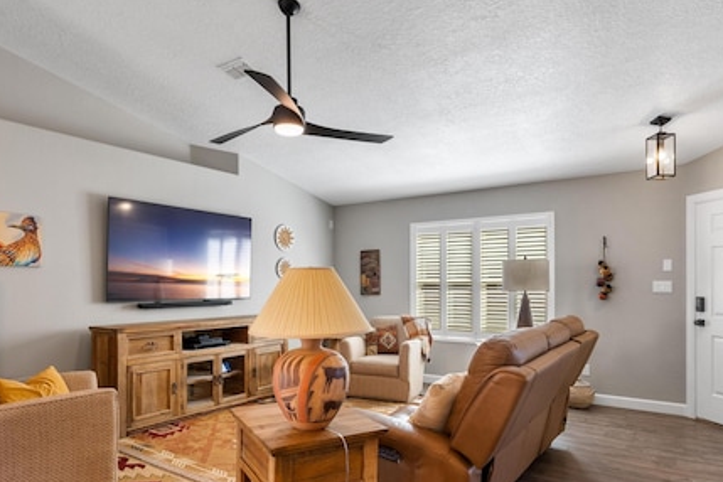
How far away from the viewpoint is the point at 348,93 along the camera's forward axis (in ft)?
12.0

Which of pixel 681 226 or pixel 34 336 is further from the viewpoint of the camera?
pixel 681 226

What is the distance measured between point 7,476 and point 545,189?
5.01 meters

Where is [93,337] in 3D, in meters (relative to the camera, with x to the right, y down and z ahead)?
(-2.20, 0.81, 3.78)

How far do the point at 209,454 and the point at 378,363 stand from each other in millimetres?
1963

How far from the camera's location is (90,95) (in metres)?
4.23

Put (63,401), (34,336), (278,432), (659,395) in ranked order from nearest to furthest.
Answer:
(278,432) < (63,401) < (34,336) < (659,395)

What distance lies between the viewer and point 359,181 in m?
5.57

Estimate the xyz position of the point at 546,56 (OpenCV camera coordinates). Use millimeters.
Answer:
(1150, -1129, 2977)

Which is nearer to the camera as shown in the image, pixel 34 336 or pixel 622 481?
pixel 622 481

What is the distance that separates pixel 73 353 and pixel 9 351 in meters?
0.44

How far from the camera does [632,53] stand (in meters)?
2.86

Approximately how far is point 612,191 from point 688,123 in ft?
3.60

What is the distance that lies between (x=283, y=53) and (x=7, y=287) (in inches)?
105

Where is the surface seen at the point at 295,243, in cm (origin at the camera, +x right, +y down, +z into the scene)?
(-84, 5, 594)

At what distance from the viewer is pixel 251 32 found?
3.13 m

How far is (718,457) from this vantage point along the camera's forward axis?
308 centimetres

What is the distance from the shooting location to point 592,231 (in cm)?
475

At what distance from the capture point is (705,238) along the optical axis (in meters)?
4.13

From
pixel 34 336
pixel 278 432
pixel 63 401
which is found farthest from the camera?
pixel 34 336

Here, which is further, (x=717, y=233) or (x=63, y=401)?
(x=717, y=233)

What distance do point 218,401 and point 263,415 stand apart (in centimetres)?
256

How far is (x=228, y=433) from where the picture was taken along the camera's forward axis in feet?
11.7
